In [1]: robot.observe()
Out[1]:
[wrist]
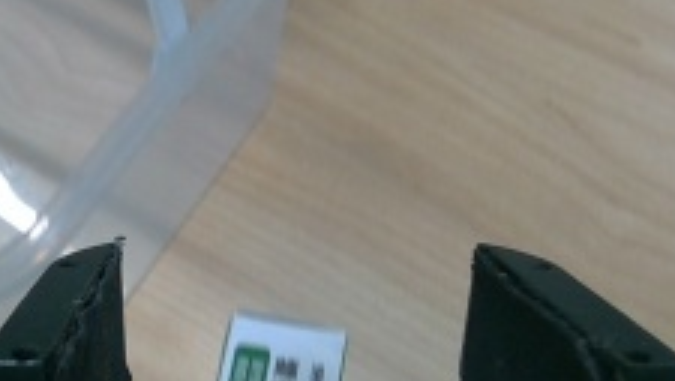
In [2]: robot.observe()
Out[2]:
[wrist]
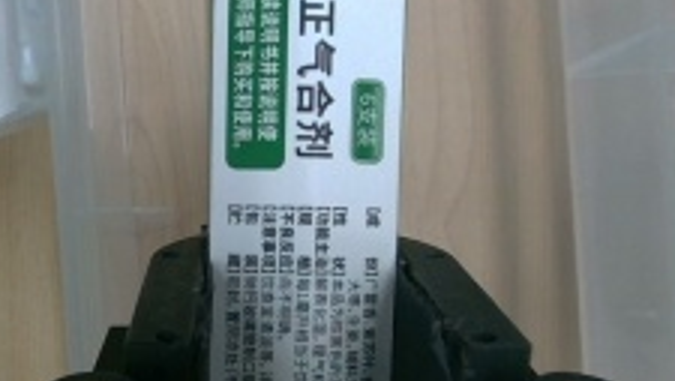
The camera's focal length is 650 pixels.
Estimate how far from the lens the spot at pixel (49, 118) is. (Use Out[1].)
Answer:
about 27 centimeters
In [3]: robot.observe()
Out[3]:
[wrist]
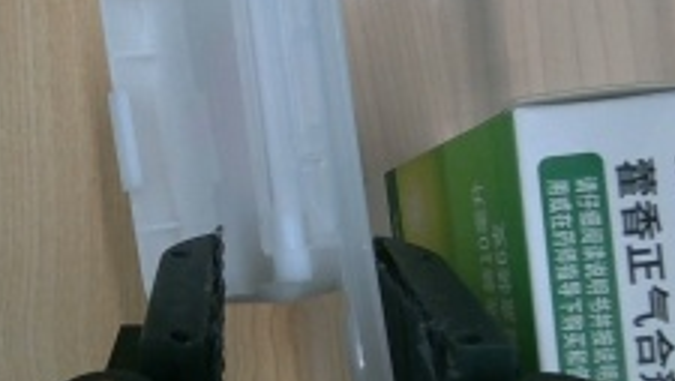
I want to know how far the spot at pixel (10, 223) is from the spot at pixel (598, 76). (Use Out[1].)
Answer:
about 27 centimeters
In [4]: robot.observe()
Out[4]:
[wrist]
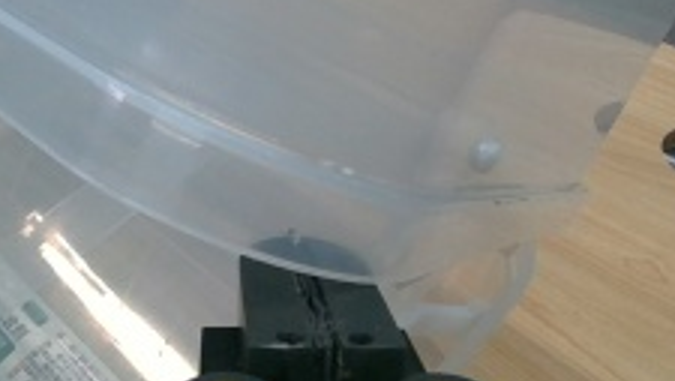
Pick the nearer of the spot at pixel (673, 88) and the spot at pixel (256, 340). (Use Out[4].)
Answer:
the spot at pixel (256, 340)
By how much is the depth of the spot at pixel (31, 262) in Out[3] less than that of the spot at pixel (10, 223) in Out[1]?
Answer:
8 centimeters
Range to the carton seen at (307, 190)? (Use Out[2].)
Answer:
about 10 centimeters
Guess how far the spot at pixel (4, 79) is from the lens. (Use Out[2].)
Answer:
about 16 centimeters
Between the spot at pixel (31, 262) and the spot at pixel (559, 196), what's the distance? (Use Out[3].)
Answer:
about 13 centimeters
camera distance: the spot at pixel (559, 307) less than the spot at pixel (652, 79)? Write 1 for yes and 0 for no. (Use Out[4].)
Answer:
1
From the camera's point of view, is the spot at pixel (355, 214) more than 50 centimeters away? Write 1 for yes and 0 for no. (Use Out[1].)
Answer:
0
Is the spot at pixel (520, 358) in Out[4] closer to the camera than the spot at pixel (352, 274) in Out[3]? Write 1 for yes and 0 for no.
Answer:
0
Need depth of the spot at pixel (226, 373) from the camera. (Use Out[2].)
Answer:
about 9 centimeters
